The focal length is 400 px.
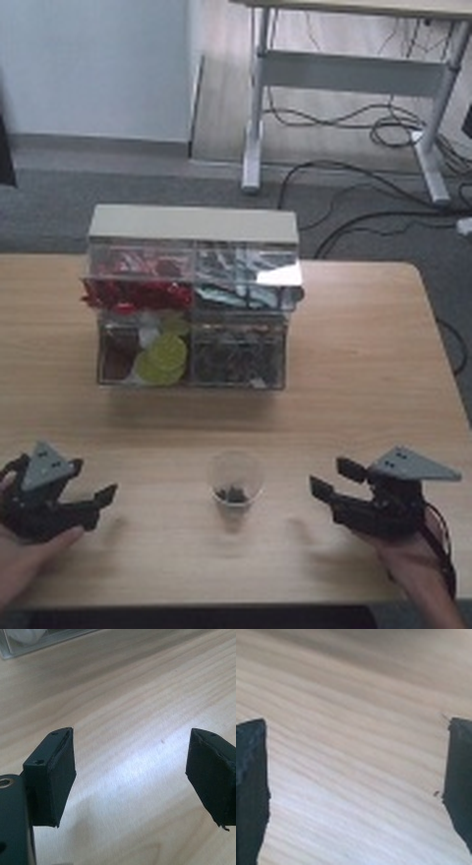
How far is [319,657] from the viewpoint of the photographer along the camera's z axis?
241 millimetres

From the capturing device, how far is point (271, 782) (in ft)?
0.607

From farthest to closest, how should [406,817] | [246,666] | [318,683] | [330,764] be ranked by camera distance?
[246,666] > [318,683] > [330,764] > [406,817]

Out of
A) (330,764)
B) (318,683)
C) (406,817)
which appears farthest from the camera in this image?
(318,683)

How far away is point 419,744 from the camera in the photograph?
18.9cm

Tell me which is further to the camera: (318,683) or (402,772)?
(318,683)

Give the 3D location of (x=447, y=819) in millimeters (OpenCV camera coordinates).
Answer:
(36, 29, 163)

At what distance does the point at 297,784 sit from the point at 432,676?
0.094 meters

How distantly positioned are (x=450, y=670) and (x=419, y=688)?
0.022 m

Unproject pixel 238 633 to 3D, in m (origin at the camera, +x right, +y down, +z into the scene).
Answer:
(-0.081, -0.080, 0.272)

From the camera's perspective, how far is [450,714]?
0.651 ft

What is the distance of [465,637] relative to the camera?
0.235m

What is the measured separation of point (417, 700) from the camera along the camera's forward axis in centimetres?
20.8

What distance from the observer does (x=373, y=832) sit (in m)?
0.163

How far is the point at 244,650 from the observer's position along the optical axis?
259 millimetres

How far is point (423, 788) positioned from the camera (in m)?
0.174

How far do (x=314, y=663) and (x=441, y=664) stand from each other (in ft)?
0.242

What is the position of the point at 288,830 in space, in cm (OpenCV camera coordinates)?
(-2.8, 3.5, 16.8)

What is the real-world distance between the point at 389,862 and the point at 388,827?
0.015m

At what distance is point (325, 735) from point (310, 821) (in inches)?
1.91

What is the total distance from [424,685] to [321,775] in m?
0.075

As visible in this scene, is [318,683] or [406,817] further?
[318,683]
